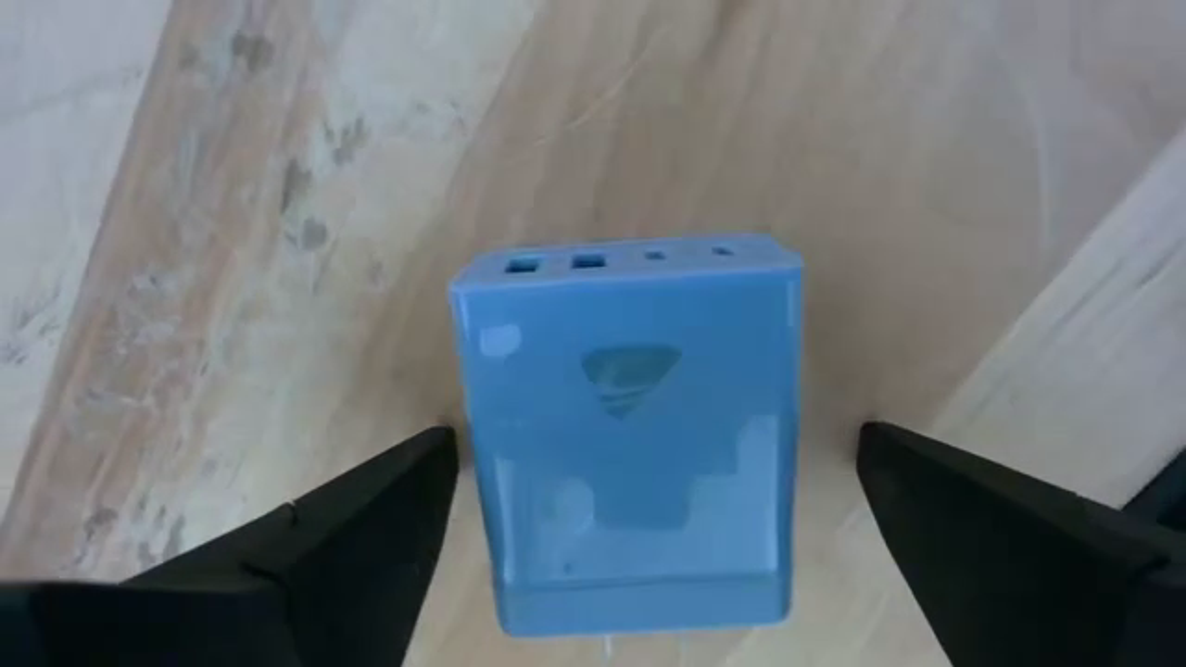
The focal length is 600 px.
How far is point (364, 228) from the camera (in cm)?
9.6
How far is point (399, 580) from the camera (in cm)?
8.4
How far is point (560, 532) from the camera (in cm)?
8.4
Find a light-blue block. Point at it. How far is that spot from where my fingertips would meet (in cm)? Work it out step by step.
Where the fingertips would meet: pixel (653, 445), depth ≈ 11.0 cm
Light-blue block: pixel (627, 336), depth ≈ 7.5 cm
Forward = object depth - fingertip depth = 7.5 - 11.0 = -3.5 cm
Right of the fingertips ≈ -0.6 cm
Down from the fingertips ≈ -2.0 cm
Total distance = √(forward² + right² + down²) = √((-3.5)² + (-0.6)² + (-2.0)²) = 4.1 cm
